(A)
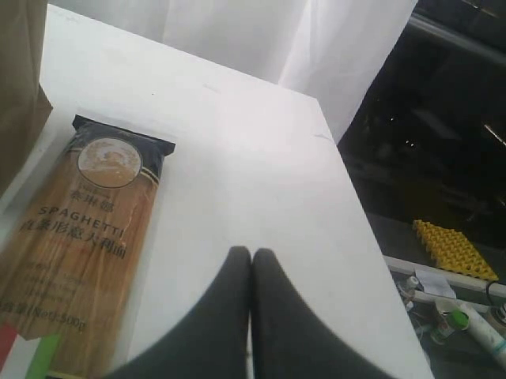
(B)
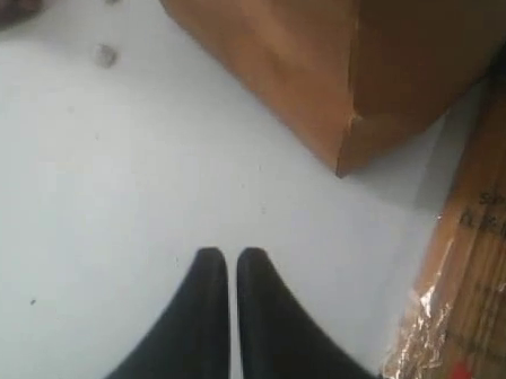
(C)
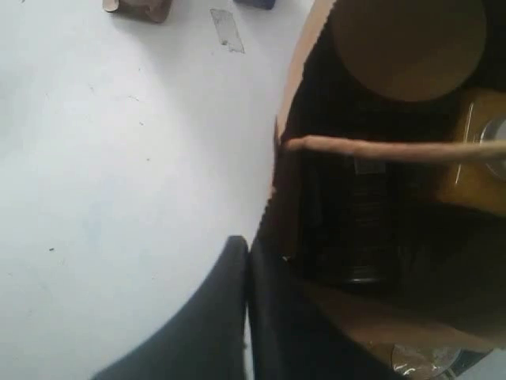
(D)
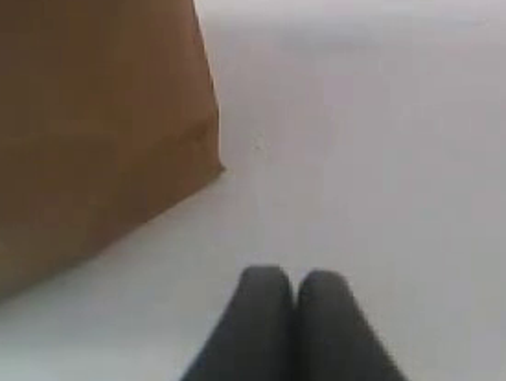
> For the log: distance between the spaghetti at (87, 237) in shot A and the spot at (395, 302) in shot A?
27.9 centimeters
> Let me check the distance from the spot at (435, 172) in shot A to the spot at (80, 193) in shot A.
216.4 centimeters
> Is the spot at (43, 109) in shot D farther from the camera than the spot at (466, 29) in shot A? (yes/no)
no
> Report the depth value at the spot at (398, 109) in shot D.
43.1 centimeters
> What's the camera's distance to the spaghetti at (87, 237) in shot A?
28.2 centimeters
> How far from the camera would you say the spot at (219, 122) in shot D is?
43.9 centimeters
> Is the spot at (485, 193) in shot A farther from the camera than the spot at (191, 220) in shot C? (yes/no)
yes
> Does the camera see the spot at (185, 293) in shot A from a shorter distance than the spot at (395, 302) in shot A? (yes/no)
yes
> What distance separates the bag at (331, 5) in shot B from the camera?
18.8 centimeters
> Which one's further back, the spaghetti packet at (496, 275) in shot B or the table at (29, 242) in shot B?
the table
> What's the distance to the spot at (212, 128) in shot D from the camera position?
39.3 centimeters
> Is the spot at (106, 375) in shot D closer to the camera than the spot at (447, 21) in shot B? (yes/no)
no
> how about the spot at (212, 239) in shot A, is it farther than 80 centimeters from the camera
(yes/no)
no
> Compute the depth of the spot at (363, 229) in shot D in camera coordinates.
37.1 centimeters
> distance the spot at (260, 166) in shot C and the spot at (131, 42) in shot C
18.3 centimeters
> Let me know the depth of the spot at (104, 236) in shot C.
37.2 centimeters
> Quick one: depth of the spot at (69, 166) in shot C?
38.1 centimeters
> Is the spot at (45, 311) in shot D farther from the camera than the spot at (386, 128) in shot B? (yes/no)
yes
